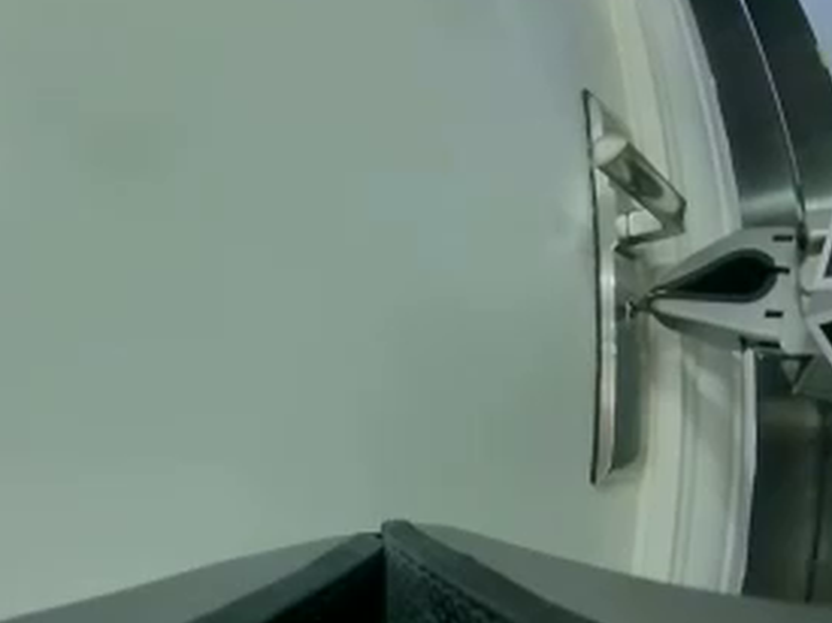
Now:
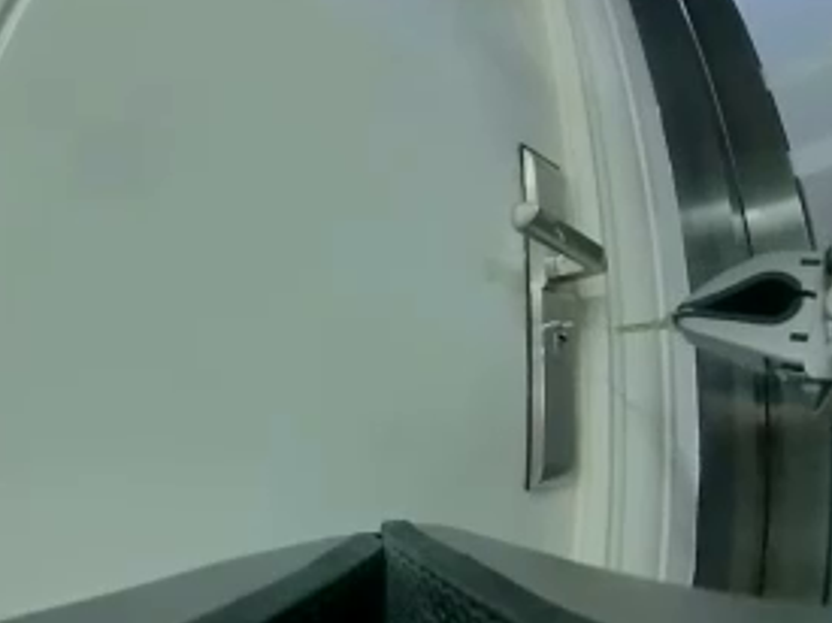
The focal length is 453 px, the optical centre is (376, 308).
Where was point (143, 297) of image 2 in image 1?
[138, 217]
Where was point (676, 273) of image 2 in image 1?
hidden
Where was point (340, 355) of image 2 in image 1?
[388, 311]
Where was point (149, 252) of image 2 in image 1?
[150, 160]
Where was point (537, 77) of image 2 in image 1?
[596, 29]
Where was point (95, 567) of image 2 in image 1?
[58, 575]
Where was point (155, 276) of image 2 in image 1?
[156, 191]
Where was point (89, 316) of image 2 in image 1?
[63, 236]
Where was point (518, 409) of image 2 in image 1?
[585, 392]
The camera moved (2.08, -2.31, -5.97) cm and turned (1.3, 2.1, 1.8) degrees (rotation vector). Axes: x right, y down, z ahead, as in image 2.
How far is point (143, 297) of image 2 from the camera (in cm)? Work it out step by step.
Match in image 1: (138, 217)
Lens distortion: too large to triangulate
Depth ~ 22.0 cm
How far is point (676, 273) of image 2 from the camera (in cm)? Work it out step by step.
Match in image 1: hidden, so can't triangulate
Depth ~ 58.4 cm
